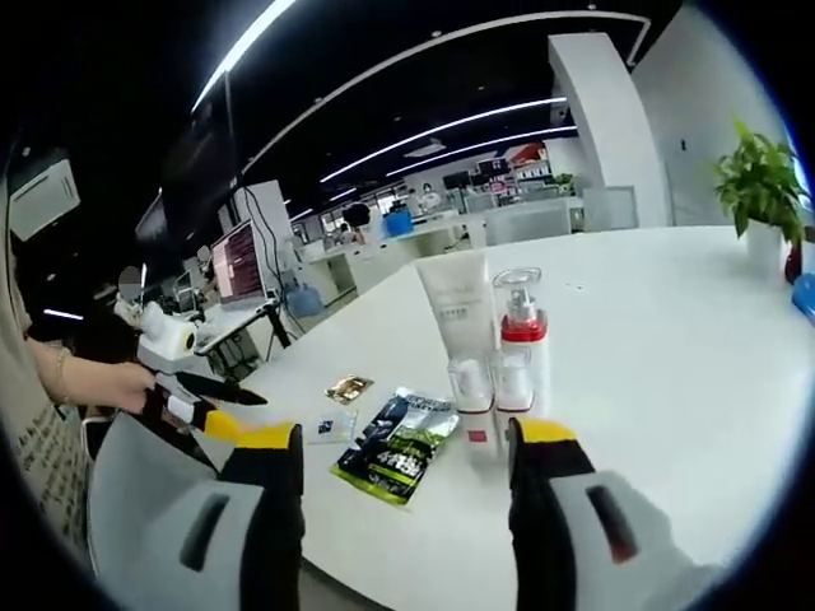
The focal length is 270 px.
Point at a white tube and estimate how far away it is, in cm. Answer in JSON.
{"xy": [456, 276], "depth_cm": 21.3}
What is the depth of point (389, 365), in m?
0.456
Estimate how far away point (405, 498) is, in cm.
20.4
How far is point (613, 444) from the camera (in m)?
0.170
